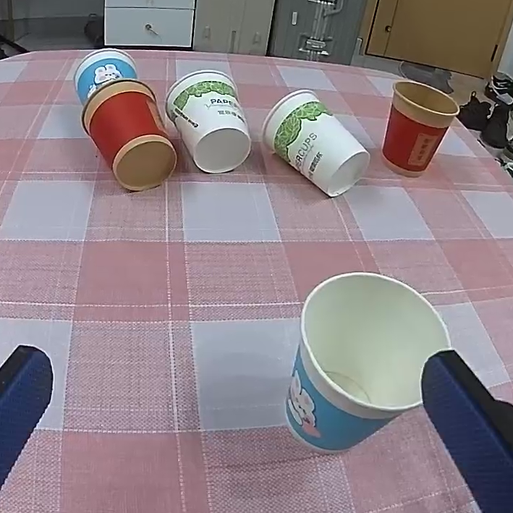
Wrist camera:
**Question:** Which way must the camera pan, right or left, for the red cup at column 121, row 115 to leave the frame without ever passing the middle?
**Answer:** right

**Question:** If the robot finishes with the blue paper cup at column 104, row 66 and moves on to the cartoon rabbit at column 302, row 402, is its sideways motion in the image to the right or left?
**Answer:** right

**Question:** To bring the cartoon rabbit horizontally closer to the blue paper cup at column 104, row 66, is moving it rightward in the image the wrong way?
**Answer:** yes

**Question:** Counting pixel rows from the top of the image, which of the cartoon rabbit or the blue paper cup at column 104, row 66 has the higher row index?
**Answer:** the cartoon rabbit

**Question:** To touch the blue paper cup at column 104, row 66, would the camera have to travel farther than the cartoon rabbit is from it?
**Answer:** yes

